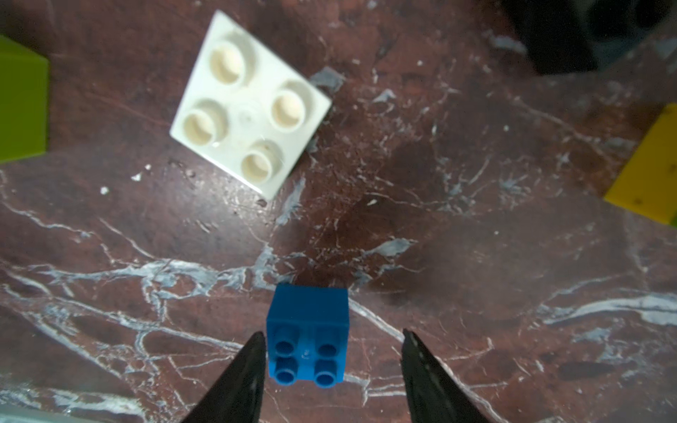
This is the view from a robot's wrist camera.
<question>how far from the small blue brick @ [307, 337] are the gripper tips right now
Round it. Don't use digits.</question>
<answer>one centimetre</answer>
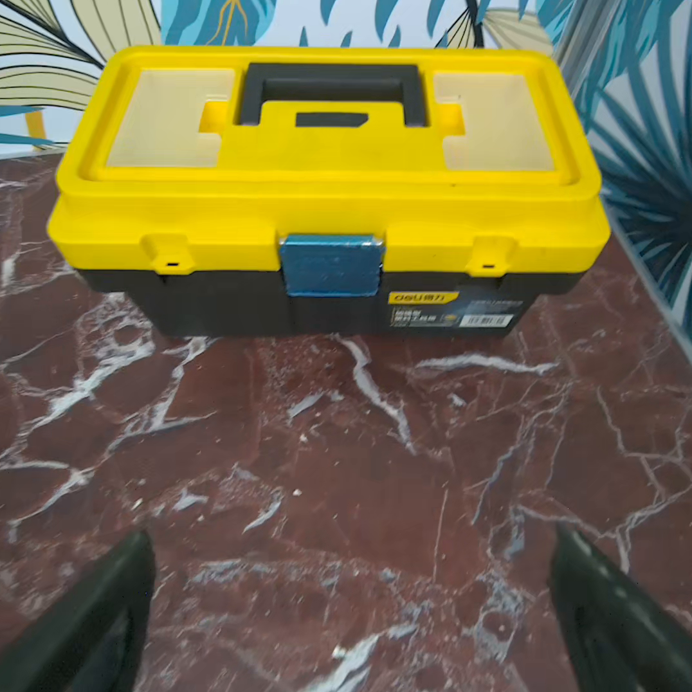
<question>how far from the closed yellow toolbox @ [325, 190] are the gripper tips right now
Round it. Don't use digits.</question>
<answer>twenty centimetres</answer>
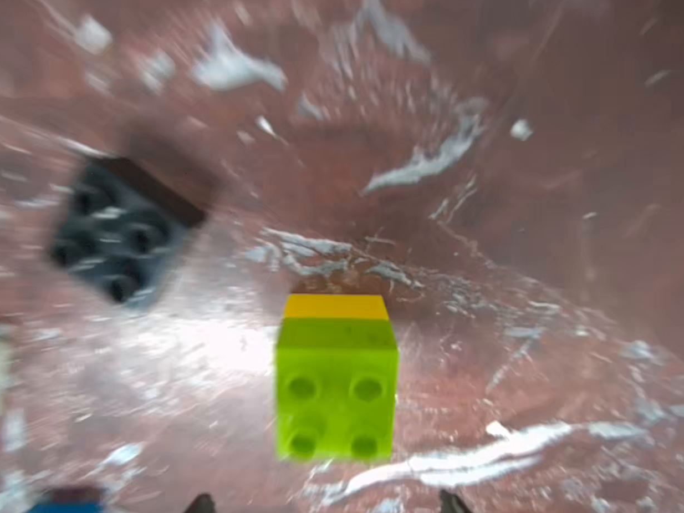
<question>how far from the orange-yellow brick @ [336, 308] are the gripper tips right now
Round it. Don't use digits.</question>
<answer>five centimetres</answer>
